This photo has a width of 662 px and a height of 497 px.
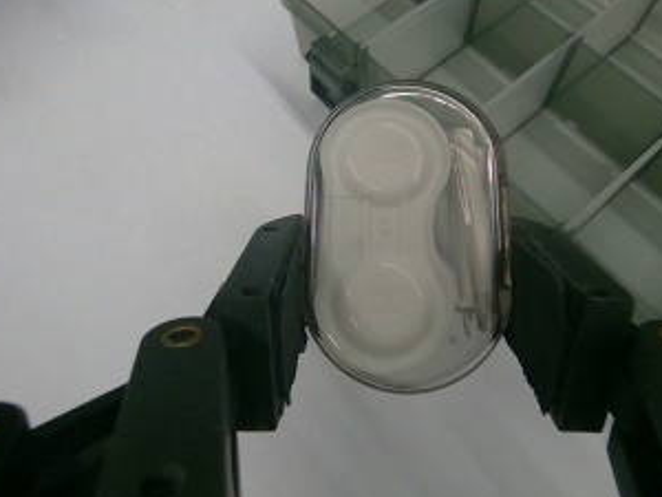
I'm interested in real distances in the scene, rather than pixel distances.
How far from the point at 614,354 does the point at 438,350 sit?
0.029m

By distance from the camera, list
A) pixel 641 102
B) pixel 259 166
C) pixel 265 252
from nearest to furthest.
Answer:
pixel 265 252, pixel 641 102, pixel 259 166

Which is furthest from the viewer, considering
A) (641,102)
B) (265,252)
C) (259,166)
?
(259,166)

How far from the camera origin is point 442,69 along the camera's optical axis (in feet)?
0.710

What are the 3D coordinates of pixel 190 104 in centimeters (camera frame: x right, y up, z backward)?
(-6.4, 6.6, -22.4)

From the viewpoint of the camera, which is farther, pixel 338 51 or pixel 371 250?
pixel 338 51

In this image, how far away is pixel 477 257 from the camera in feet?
0.296

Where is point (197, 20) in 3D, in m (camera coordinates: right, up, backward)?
(-0.066, 0.114, -0.242)

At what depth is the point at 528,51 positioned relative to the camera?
19.2cm

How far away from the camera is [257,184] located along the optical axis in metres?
0.206

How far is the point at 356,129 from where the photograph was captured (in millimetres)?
97

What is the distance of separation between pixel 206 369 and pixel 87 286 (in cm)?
15.4

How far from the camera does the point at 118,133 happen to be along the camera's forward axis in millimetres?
222

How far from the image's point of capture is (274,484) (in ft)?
0.537

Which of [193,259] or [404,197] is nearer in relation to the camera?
[404,197]

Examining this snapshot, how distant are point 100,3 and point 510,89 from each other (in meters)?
0.213

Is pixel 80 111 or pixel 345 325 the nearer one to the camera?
pixel 345 325

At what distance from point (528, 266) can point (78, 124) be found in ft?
0.703

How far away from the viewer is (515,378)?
0.167 metres

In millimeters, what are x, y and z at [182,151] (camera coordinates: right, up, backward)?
(-65, 43, -215)

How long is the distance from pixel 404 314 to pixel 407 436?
9.4cm

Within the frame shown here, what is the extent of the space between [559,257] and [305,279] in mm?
47

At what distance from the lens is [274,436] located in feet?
0.555
